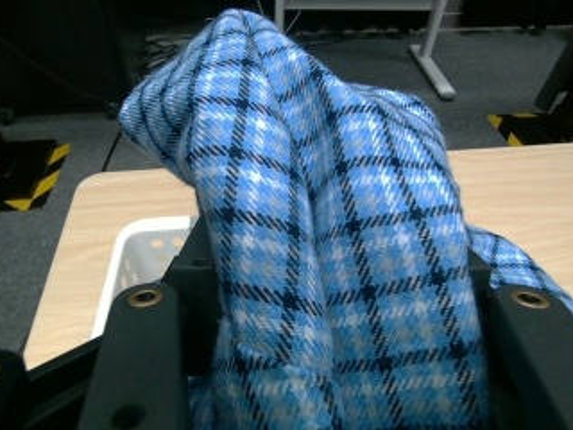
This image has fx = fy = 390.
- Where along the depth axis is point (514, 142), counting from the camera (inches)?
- The depth is 59.5 inches.
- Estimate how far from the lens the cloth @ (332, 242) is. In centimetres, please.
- It's about 6.5 centimetres away.
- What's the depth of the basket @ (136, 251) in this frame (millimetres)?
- 263 millimetres or so.
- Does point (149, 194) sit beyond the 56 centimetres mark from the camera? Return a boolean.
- false
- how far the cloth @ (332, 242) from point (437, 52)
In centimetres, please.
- Straight line: 232.9 centimetres.
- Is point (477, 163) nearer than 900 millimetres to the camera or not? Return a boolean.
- true
